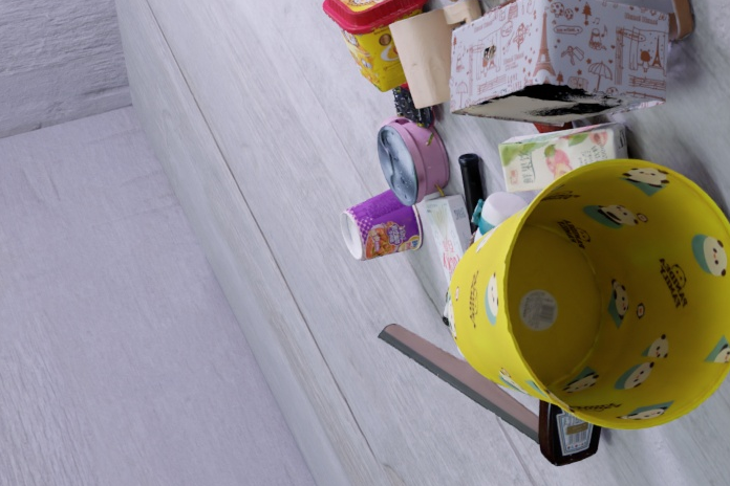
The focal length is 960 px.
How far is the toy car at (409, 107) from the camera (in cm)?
130.6
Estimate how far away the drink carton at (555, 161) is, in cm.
95.4
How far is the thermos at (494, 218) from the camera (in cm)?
117.5
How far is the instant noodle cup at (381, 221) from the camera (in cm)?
150.0
